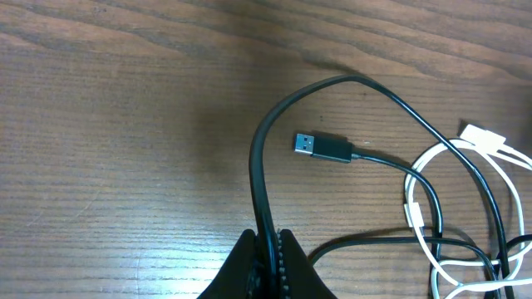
Report fingertip-to-black USB plug at pixel x=318, y=146 range.
A. 5.9 inches
B. 4.0 inches
=> B.
